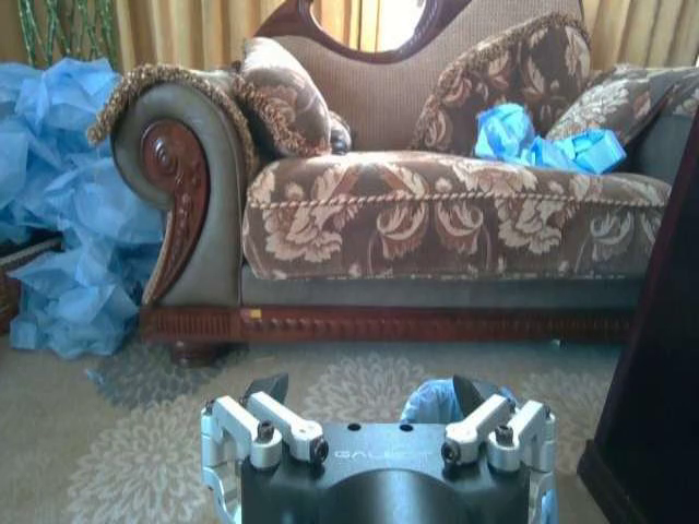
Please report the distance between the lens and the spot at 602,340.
46.4 in

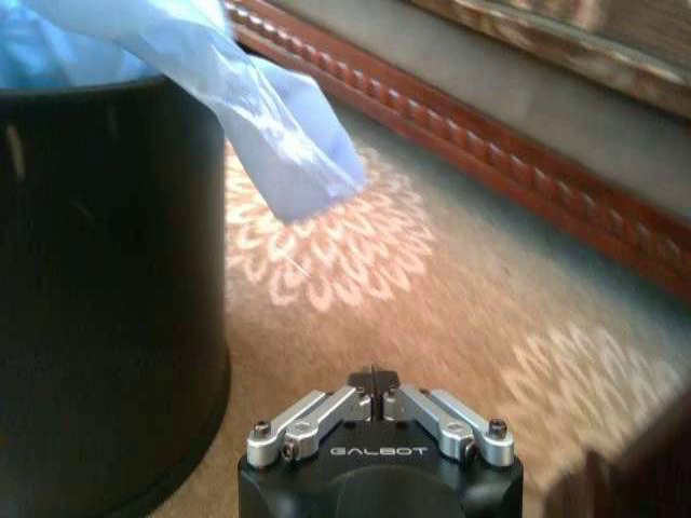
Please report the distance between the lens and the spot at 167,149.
7.1 in

